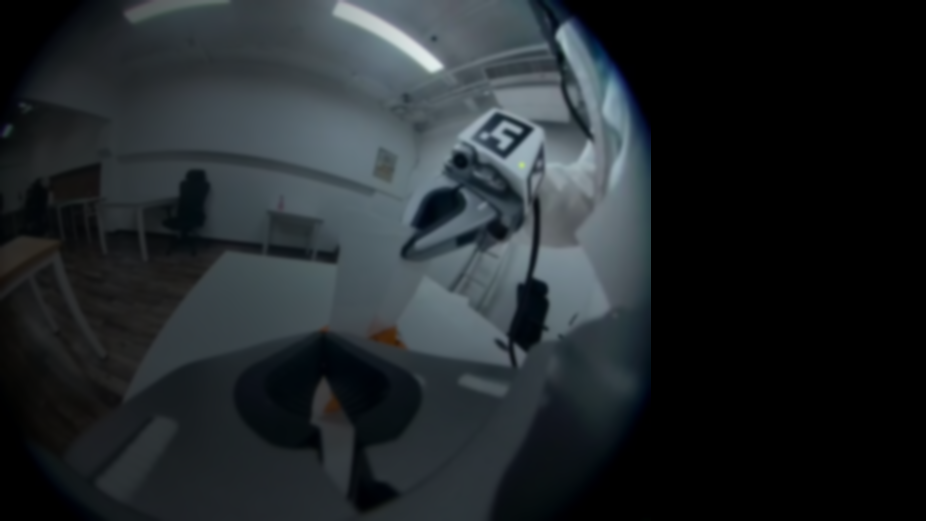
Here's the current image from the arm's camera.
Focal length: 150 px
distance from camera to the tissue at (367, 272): 0.5 ft
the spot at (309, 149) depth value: 6.2 ft
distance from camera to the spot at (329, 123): 5.8 ft
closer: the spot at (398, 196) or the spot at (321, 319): the spot at (321, 319)
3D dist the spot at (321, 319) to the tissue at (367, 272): 0.7 ft
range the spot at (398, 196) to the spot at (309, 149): 5.6 ft
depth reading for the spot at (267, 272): 1.4 ft
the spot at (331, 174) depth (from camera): 7.0 ft
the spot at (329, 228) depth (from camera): 8.3 ft
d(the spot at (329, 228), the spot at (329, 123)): 5.3 ft
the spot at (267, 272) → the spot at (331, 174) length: 7.1 ft
